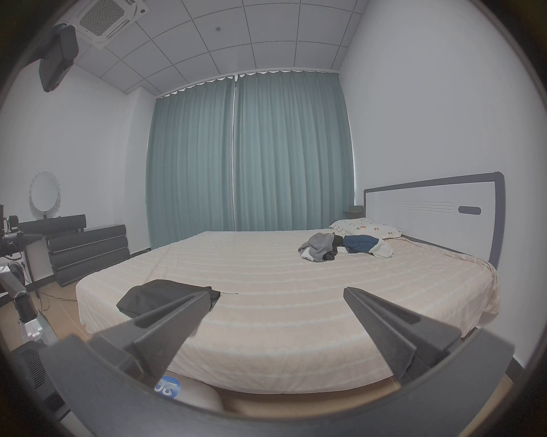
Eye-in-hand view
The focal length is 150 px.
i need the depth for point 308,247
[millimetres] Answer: 849 millimetres
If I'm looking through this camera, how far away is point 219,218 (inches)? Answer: 79.2 inches
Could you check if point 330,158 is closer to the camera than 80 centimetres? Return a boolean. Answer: False
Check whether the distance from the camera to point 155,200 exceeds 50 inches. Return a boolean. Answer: True
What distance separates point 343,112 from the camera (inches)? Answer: 69.7 inches
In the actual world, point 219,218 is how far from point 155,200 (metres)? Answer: 1.238 metres
